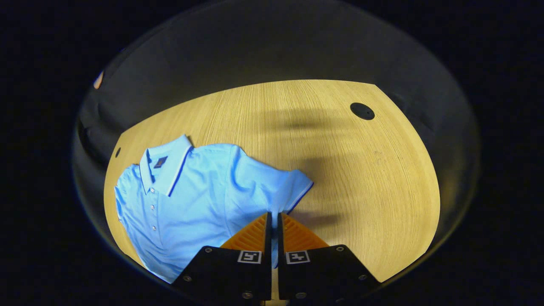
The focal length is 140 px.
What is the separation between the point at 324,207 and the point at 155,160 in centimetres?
32.2

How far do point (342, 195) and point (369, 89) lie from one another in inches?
12.50

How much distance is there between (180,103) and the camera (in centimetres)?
30.7

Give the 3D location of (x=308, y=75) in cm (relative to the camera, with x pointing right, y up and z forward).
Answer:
(8.4, 21.7, 26.3)

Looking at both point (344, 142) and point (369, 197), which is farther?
point (344, 142)

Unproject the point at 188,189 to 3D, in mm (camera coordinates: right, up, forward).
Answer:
(-128, -57, 173)

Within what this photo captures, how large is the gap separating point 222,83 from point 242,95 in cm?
7.6

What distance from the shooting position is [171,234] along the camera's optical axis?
12.9 cm

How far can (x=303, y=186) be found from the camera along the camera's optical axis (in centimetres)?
15.0

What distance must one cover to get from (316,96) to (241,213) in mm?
263

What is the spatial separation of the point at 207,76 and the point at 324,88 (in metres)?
0.271

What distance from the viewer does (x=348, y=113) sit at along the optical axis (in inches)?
8.10

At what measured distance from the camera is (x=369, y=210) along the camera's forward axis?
0.410 ft

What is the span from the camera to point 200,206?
15.3cm

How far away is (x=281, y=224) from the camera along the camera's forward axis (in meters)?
0.108

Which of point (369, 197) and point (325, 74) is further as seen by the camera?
point (325, 74)

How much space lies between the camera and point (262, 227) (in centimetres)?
10.4

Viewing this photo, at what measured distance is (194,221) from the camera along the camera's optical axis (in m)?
0.140

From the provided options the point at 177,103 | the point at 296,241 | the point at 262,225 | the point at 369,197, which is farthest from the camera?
the point at 177,103

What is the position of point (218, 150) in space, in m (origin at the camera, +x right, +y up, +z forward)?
(-0.083, 0.011, 0.194)

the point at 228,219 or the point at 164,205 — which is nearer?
the point at 228,219

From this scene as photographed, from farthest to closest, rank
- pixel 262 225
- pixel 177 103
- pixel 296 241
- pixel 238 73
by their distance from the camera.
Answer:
pixel 177 103
pixel 238 73
pixel 262 225
pixel 296 241

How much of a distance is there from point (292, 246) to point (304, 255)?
0.056 feet
